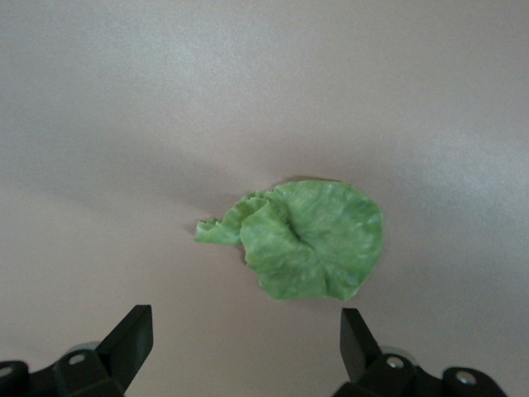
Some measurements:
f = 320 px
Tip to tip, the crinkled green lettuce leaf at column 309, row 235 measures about 14.9 centimeters.
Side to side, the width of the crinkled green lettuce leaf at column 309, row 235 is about 9.7 centimeters.
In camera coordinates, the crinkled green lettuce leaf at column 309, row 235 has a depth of 25.5 centimeters.
